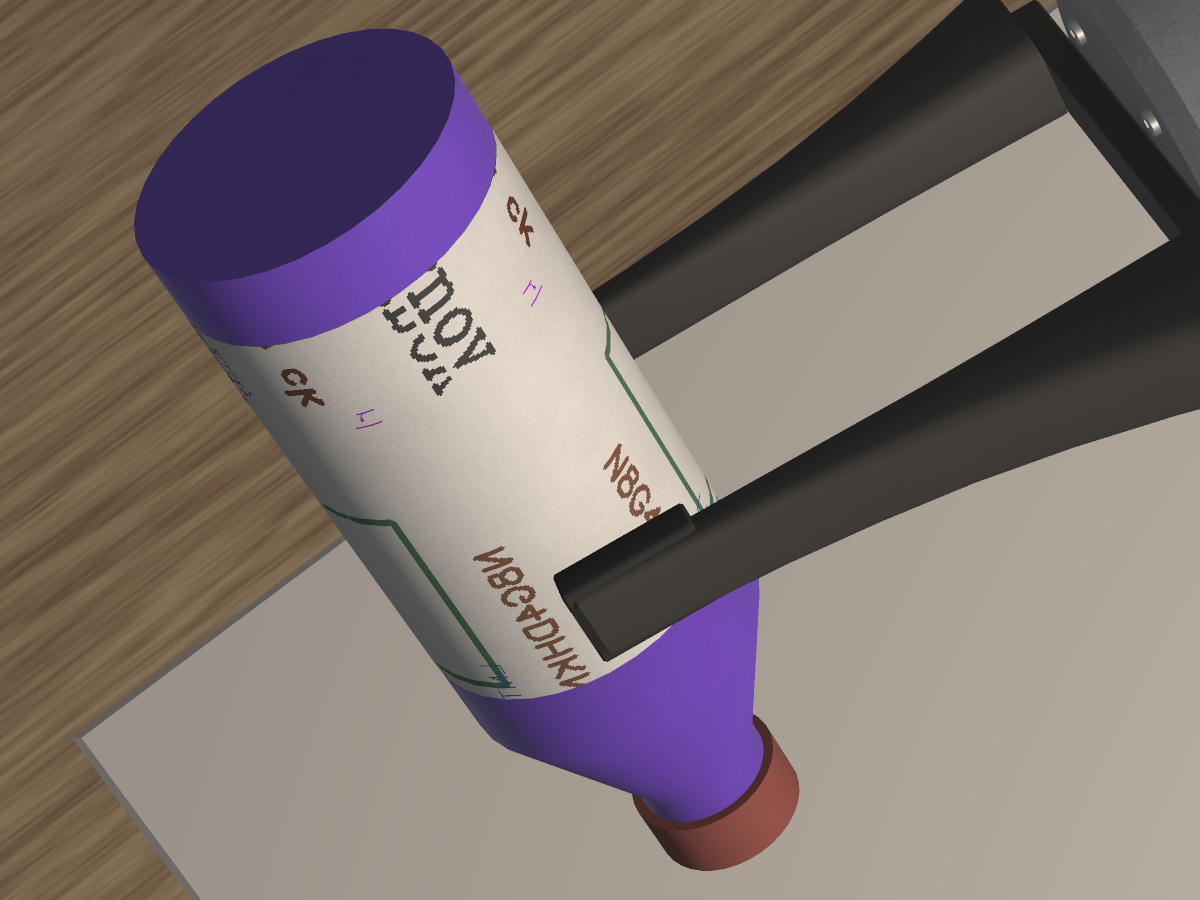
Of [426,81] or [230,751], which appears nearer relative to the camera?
[426,81]

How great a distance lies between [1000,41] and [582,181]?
41.73 inches

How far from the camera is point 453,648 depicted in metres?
0.60

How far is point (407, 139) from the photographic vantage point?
54.8cm

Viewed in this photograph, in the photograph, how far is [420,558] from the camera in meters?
0.58

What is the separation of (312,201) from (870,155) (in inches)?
5.08

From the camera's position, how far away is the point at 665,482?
59.8 cm

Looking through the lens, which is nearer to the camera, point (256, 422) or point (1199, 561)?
point (1199, 561)

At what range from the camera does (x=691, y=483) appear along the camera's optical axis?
60.7 centimetres

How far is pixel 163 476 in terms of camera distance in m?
1.66

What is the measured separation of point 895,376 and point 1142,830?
0.13 meters

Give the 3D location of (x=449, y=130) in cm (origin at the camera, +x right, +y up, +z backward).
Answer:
(-2.4, 5.1, -54.7)

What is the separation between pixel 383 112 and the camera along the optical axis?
0.56 metres

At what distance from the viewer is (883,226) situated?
0.90m

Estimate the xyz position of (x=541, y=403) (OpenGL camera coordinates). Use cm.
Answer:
(-1.0, 0.8, -57.0)

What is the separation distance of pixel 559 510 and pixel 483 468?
1.8 centimetres

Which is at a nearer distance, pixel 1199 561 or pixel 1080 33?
pixel 1080 33
